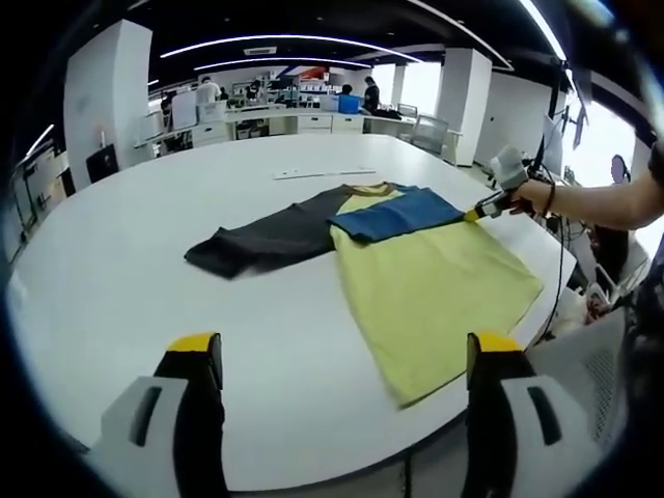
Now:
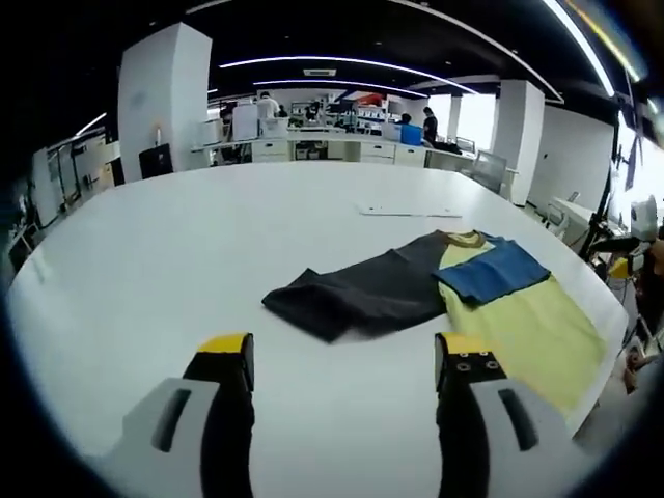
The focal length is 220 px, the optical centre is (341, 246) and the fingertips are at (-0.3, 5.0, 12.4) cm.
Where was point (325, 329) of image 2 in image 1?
[228, 269]
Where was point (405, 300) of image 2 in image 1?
[297, 242]
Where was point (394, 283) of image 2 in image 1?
[290, 230]
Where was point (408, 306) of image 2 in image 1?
[299, 246]
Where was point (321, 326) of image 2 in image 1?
[225, 267]
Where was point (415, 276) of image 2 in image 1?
[311, 222]
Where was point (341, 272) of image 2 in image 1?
[247, 226]
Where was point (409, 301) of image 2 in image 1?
[301, 242]
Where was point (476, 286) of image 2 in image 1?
[372, 227]
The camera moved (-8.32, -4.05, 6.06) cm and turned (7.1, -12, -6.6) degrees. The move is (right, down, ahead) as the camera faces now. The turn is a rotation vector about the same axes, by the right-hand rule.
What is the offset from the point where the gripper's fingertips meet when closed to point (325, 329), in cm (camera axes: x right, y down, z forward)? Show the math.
In image 1: (228, 269)
Lens distortion: too large to triangulate
Depth by eye: about 23.9 cm
Right of the camera: about -1.8 cm
Down from the camera: about 9.5 cm
Offset = (right, down, depth) - fingertips = (-1.8, 9.5, 23.9) - (-0.3, 5.0, 12.4) = (-1.5, 4.5, 11.5) cm
Between the fingers? no
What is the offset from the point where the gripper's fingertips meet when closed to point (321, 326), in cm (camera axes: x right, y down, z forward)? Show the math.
In image 1: (225, 267)
Lens distortion: too large to triangulate
Depth by eye: about 24.0 cm
Right of the camera: about -2.4 cm
Down from the camera: about 9.1 cm
Offset = (right, down, depth) - fingertips = (-2.4, 9.1, 24.0) - (-0.3, 5.0, 12.4) = (-2.1, 4.1, 11.6) cm
Between the fingers? no
